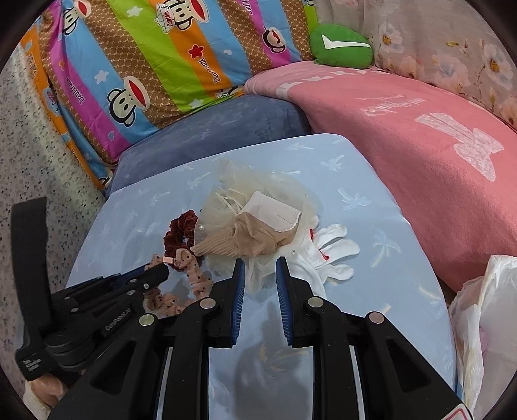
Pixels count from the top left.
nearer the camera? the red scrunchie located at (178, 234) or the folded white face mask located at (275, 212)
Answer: the folded white face mask
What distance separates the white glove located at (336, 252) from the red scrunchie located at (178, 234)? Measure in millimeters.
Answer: 206 mm
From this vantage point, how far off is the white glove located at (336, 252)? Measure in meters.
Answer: 0.207 m.
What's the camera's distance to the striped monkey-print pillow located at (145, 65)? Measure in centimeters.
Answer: Maybe 53.2 cm.
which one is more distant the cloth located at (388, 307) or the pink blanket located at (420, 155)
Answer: Looks like the pink blanket.
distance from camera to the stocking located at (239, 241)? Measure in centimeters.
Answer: Close to 18.4 cm.
